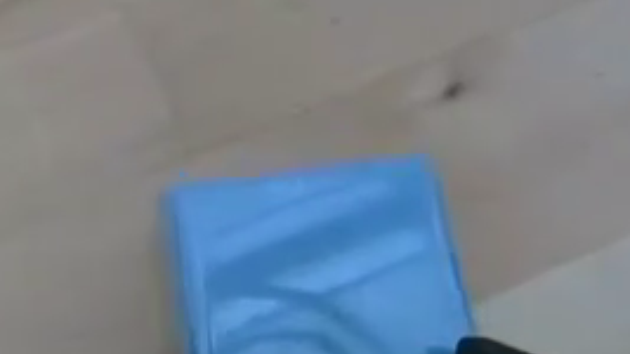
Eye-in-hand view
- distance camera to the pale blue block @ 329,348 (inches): 4.5
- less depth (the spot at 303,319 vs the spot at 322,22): spot at 303,319
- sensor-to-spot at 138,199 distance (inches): 5.6
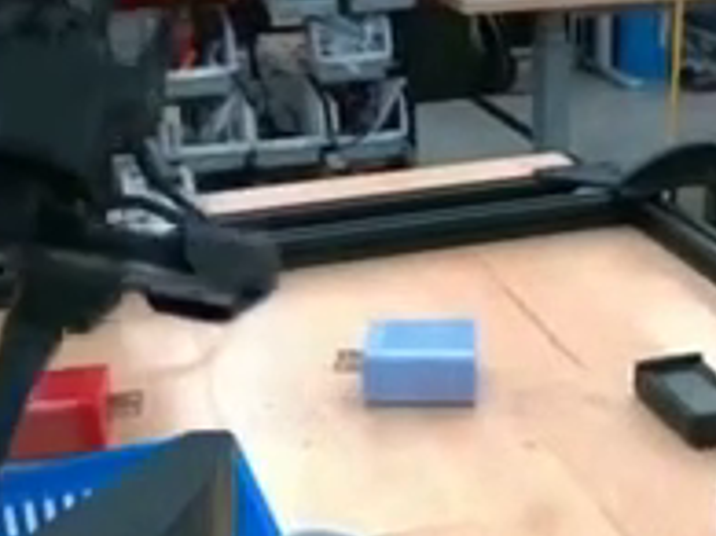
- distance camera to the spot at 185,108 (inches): 87.5
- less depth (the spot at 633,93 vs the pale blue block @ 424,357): pale blue block @ 424,357
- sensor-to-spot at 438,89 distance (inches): 149.3
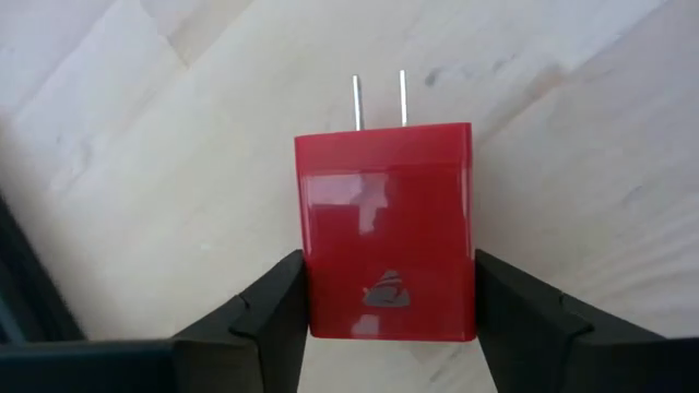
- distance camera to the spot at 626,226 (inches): 4.2
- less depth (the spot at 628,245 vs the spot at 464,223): spot at 464,223
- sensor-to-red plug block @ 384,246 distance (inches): 3.5
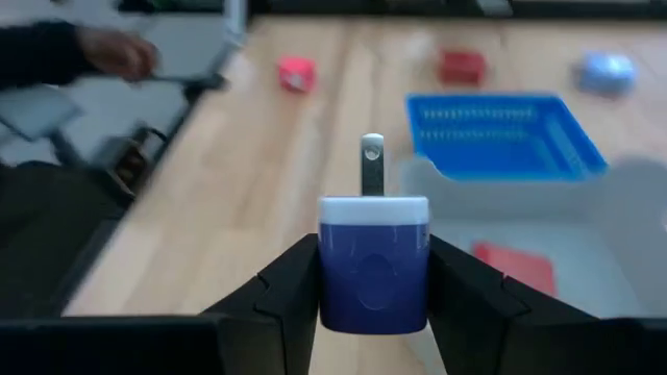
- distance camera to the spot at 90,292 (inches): 10.5
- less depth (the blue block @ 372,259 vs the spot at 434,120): blue block @ 372,259
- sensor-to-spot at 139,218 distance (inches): 12.4
